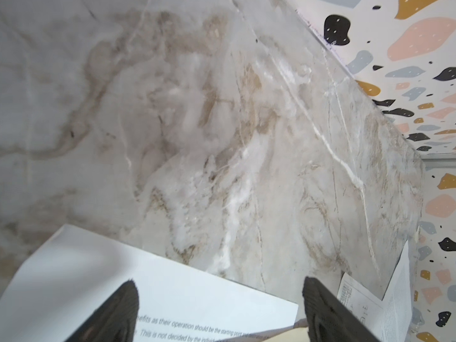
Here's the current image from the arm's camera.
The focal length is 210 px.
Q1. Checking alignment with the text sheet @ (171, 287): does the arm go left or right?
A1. Should be left.

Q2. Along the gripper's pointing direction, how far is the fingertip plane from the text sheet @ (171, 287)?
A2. 2.0 centimetres in the pointing direction.

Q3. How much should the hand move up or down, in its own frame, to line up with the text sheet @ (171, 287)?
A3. Move the gripper 2.2 centimetres down.

